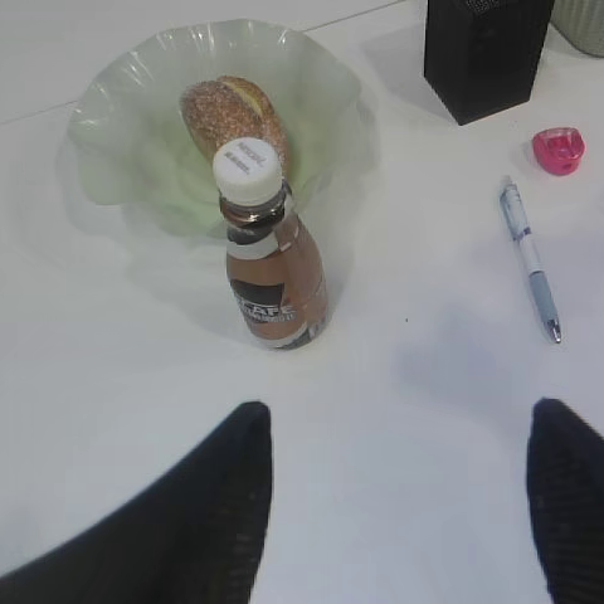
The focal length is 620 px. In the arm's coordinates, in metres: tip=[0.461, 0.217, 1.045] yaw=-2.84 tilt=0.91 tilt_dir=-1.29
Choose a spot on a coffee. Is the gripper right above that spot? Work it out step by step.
Coffee: at (268, 259)
Where the gripper would land: (379, 583)
Error right in the picture ≈ -0.066 m
Error up in the picture ≈ 0.149 m
Picture right, in the arm's axes = (cos(yaw), sin(yaw)) = (cos(-2.84), sin(-2.84)) = (-0.955, -0.297)
Picture up, in the arm's axes = (-sin(yaw), cos(yaw)) = (0.297, -0.955)
Move = error right × picture right + error up × picture up = -0.066 × (-0.955, -0.297) + 0.149 × (0.297, -0.955) = (0.107, -0.123) m
New position = tip + move = (0.461, 0.217) + (0.107, -0.123) = (0.568, 0.094) m
Distance to move = √(0.107² + (-0.123)²) = 0.163 m
Lined up (within 0.02 m)? 0.163 ≥ 0.02, so no
